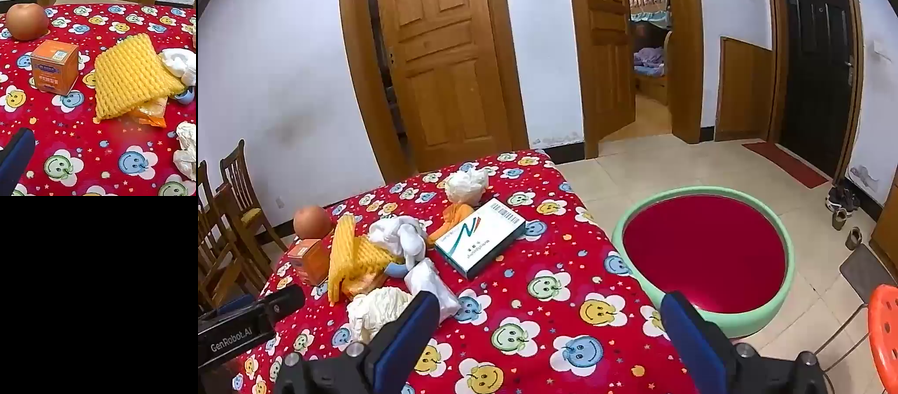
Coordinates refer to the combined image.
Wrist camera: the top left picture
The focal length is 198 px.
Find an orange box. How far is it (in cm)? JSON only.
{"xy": [55, 65], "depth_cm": 20.3}
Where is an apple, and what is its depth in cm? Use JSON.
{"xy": [26, 20], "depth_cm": 29.0}
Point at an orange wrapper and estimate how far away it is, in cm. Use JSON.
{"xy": [153, 112], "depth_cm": 20.1}
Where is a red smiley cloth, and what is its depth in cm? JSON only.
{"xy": [108, 168], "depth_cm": 17.4}
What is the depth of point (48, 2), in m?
1.553
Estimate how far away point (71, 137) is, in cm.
19.6
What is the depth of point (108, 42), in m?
0.322
